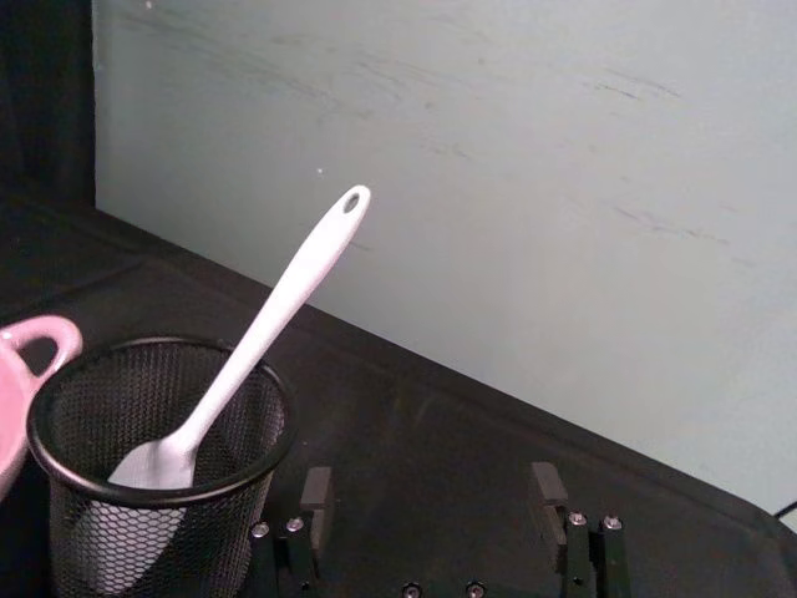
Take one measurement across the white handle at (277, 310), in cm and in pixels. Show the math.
True size ≈ 13.6 cm
Endpoints: (180, 447), (366, 187)
Size in the image = √((366 − 180)² + (447 − 187)²) = 320 px
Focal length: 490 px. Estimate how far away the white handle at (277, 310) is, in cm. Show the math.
Distance = focal length × true size / size in the image = 490 × 13.6 / 320 = 20.8 cm
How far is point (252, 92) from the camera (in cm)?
73.3
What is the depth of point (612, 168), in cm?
62.7
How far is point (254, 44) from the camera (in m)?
0.705
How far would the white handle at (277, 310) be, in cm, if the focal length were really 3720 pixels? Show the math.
Distance = focal length × true size / size in the image = 3720 × 13.6 / 320 = 158.1 cm
